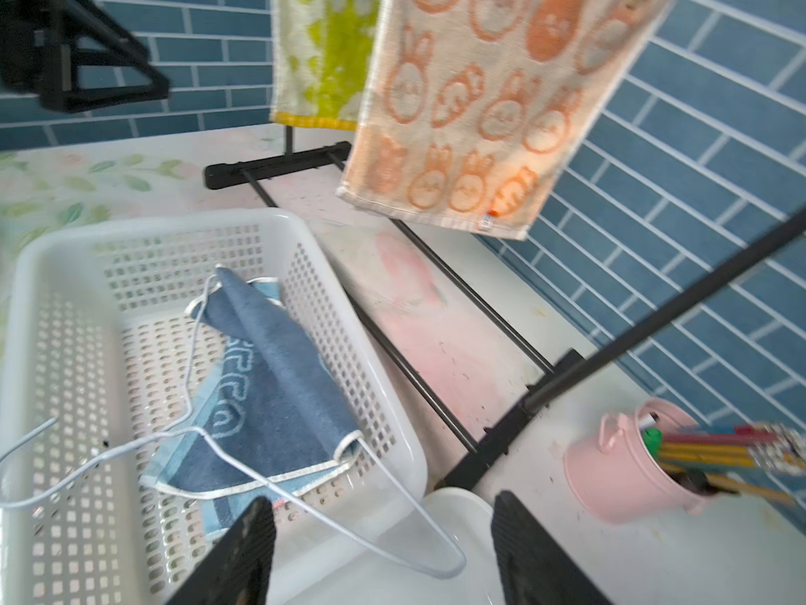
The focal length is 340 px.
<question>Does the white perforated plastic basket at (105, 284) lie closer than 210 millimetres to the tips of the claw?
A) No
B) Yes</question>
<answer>A</answer>
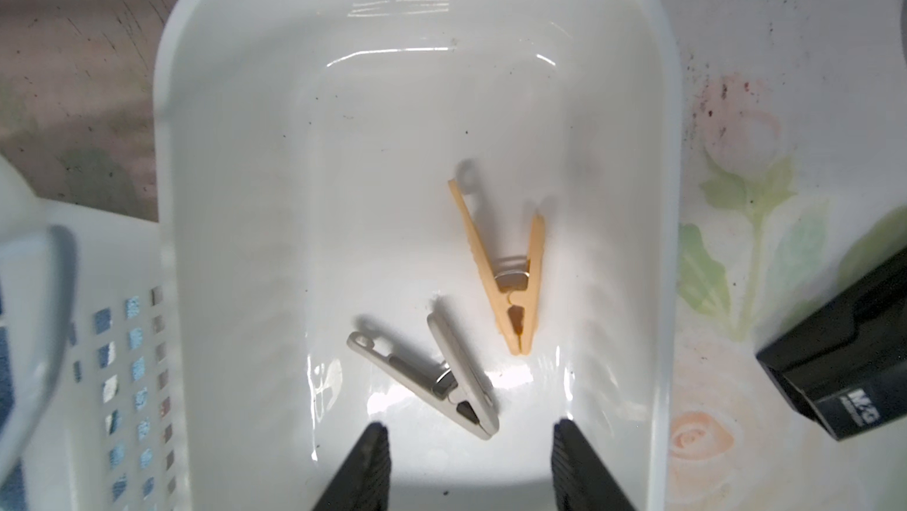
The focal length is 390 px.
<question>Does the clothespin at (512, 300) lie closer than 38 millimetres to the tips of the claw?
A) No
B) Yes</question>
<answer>A</answer>
